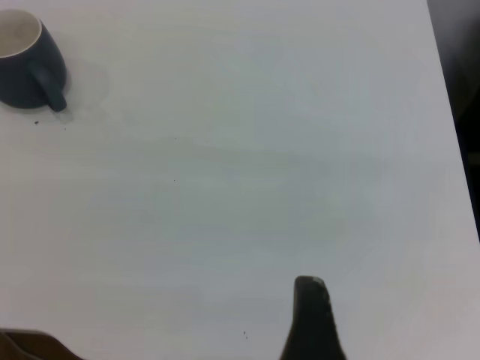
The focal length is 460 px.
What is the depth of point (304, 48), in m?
0.627
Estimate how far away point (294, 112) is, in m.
0.574
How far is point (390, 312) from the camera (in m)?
0.456
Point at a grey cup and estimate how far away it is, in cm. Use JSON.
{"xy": [26, 63], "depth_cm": 49.7}
